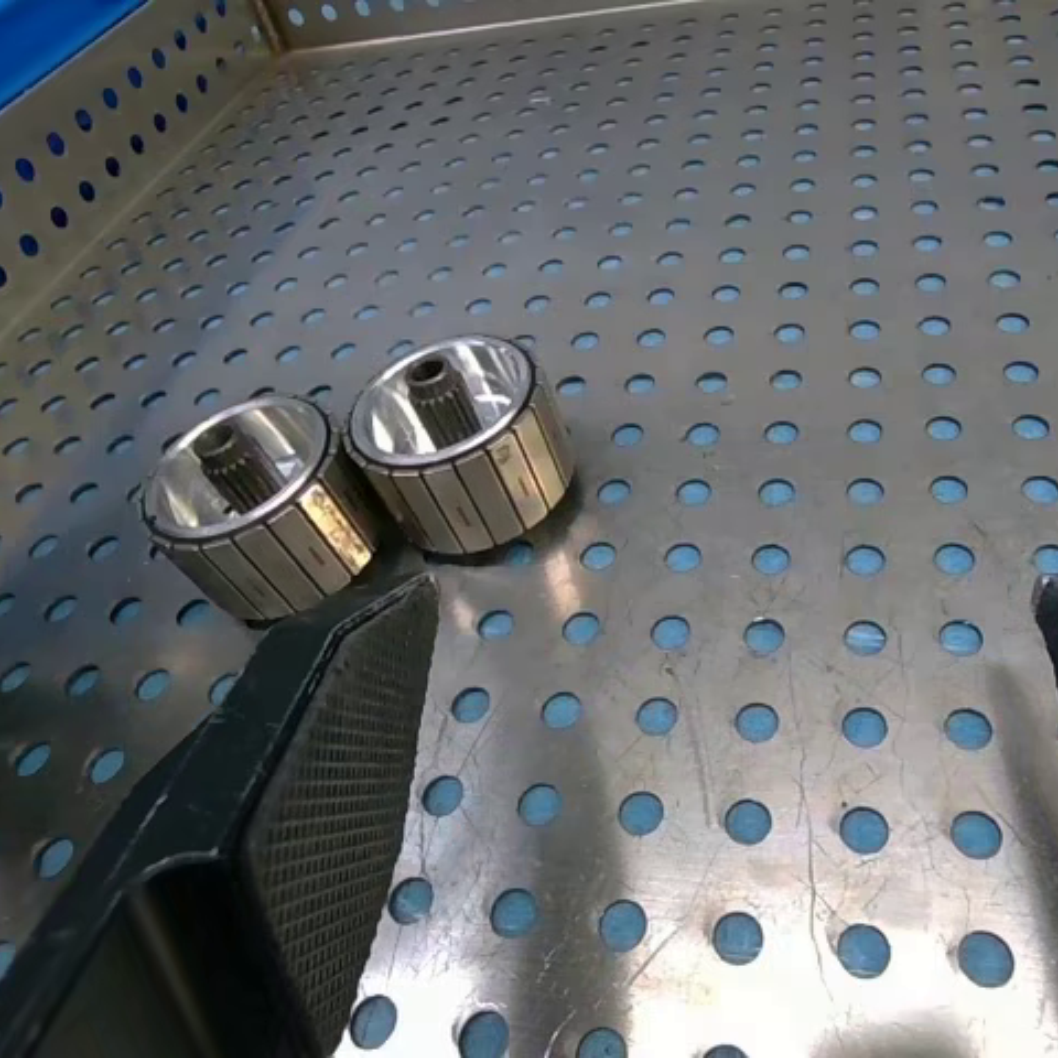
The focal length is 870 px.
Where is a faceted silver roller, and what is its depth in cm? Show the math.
Position in the image: (477, 490)
Edges: (415, 353), (508, 539)
Size in pixels = √((508 - 415)² + (539 - 353)²) = 208 px
Actual size ≈ 3.8 cm
Depth = focal length × actual size / size in pixels = 870 × 3.8 / 208 = 15.9 cm
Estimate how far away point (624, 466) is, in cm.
16.8
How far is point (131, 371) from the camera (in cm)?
22.0
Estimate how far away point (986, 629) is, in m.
0.13
